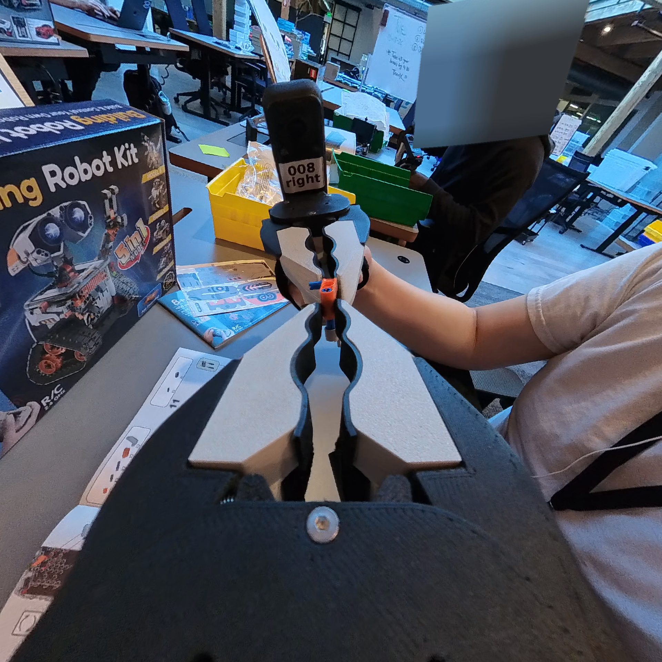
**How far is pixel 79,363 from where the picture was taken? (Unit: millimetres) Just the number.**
295

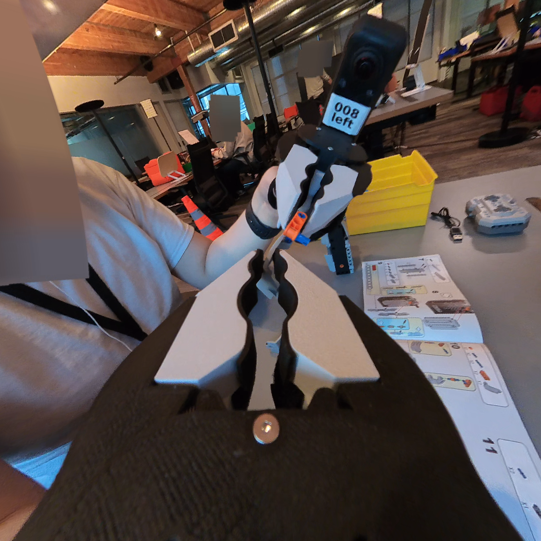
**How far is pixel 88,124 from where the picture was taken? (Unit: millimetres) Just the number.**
4909

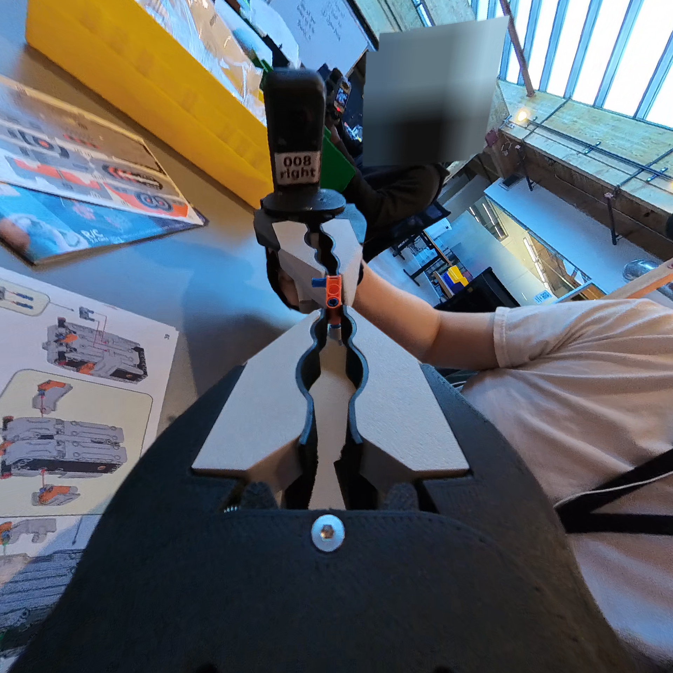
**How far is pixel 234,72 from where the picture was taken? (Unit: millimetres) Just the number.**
432

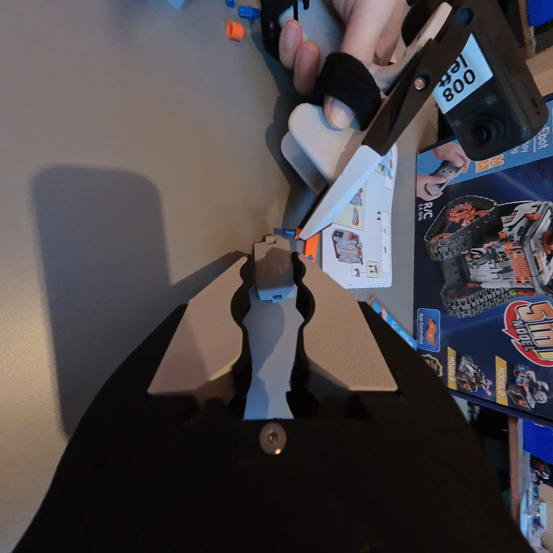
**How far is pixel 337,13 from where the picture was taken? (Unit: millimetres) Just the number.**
142

